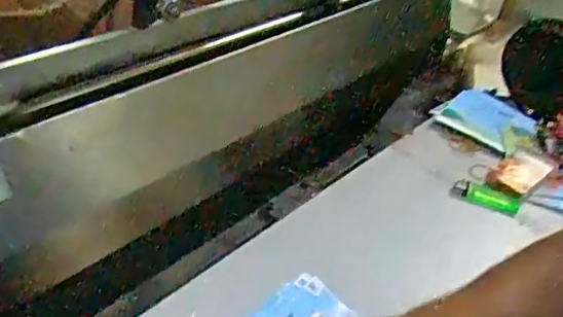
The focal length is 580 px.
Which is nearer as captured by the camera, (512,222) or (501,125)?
(512,222)

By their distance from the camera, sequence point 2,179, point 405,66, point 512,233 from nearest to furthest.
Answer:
1. point 2,179
2. point 512,233
3. point 405,66

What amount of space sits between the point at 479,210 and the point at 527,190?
8.1cm

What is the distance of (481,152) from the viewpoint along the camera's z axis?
0.84 meters

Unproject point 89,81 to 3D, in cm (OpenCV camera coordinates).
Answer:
(-19.8, -7.9, 59.8)

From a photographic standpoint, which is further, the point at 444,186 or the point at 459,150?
the point at 459,150

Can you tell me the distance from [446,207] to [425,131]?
168mm

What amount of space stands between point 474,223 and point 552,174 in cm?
15.1

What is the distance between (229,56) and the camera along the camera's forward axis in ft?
2.31

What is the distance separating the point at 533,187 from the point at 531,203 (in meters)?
0.02

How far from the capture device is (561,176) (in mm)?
784

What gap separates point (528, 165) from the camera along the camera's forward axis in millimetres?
787

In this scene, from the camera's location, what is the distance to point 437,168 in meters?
0.79

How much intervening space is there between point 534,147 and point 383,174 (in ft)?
0.78

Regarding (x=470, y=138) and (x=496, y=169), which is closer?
(x=496, y=169)

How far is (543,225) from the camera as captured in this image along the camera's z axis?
2.416ft

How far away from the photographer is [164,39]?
0.63 metres

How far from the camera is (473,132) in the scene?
34.04 inches

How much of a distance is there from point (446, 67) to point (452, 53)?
0.10 m

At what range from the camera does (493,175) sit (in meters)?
0.77

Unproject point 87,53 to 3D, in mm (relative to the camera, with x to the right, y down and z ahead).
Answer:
(-193, -105, 577)

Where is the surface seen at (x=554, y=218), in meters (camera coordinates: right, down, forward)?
(0.351, 0.077, 0.743)

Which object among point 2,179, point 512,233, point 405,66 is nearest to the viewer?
point 2,179
